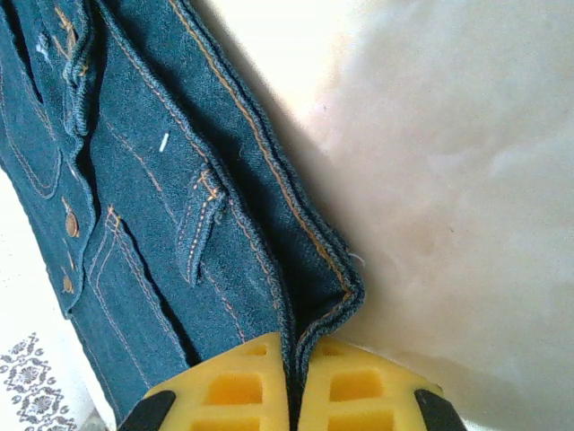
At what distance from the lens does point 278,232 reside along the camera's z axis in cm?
9.6

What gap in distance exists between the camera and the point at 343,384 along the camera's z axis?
0.235ft

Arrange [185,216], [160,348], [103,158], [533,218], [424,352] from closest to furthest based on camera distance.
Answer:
[533,218] → [424,352] → [185,216] → [103,158] → [160,348]

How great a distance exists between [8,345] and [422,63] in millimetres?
829

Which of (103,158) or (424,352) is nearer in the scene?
(424,352)

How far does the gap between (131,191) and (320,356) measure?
0.11m

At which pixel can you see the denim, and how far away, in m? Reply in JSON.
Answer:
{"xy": [162, 180], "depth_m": 0.127}

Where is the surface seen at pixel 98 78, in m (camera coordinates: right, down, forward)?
(-0.071, -0.053, 0.132)

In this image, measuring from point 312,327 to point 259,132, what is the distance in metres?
0.05

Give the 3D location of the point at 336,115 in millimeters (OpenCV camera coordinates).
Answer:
(11, -23, 78)

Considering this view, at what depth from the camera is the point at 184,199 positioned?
120 mm

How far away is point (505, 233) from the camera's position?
0.198ft

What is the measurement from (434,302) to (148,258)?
5.34 inches

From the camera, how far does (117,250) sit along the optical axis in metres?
0.20

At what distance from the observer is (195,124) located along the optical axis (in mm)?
105

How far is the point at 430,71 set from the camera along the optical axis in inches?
2.41

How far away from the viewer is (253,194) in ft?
0.32
